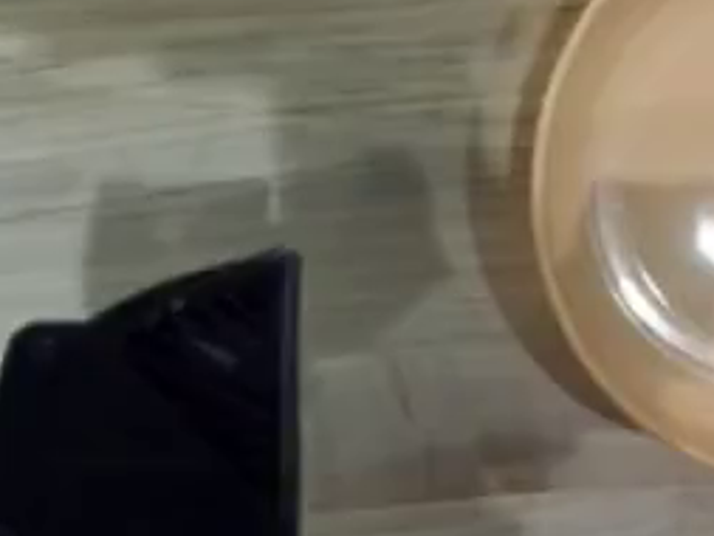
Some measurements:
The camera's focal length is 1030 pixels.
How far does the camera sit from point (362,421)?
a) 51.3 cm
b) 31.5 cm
b
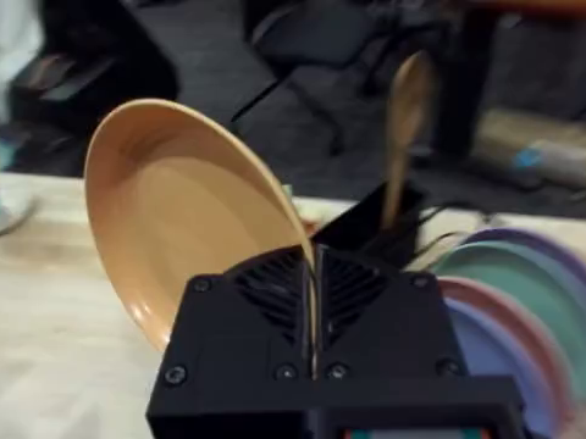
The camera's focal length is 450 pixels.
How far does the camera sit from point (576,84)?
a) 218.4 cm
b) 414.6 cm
a
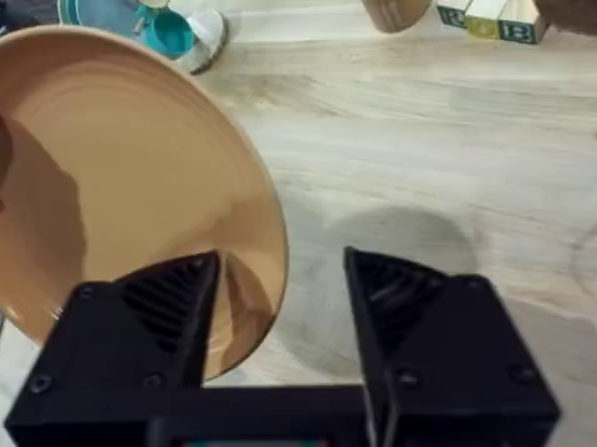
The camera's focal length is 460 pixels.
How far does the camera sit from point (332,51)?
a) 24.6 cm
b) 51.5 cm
b
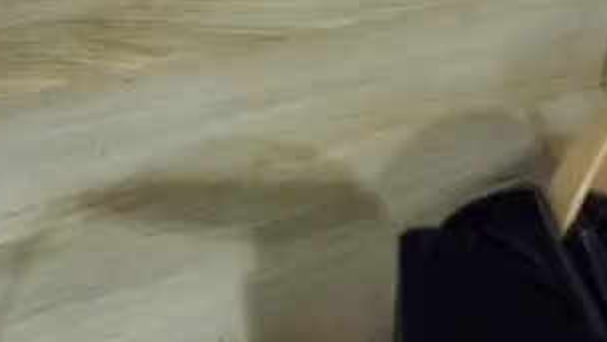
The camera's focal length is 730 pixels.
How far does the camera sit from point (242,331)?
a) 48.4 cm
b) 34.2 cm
a
